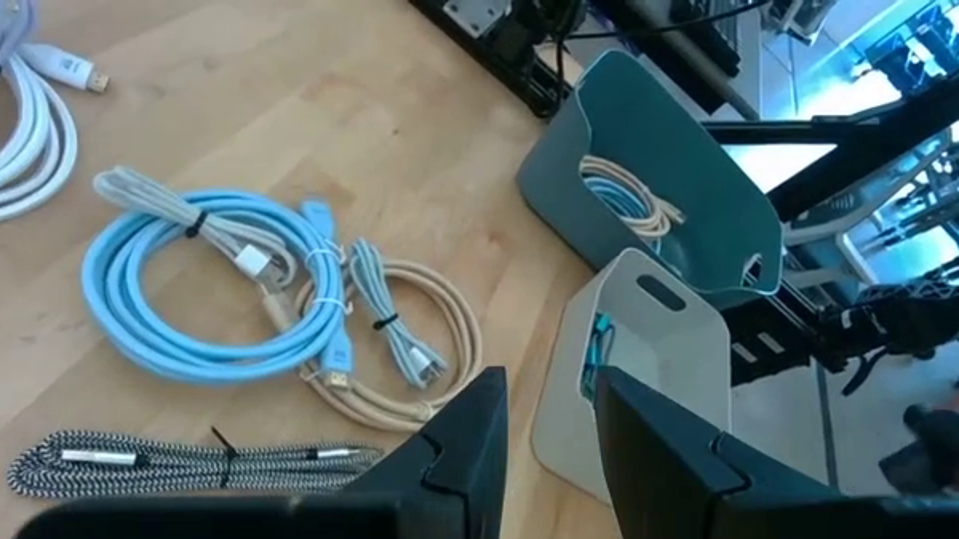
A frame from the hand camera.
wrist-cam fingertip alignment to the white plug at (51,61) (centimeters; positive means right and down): -28.7, -8.2
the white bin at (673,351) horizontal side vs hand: right
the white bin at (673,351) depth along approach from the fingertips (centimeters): 37.0
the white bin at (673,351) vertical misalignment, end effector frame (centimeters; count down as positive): 17.5
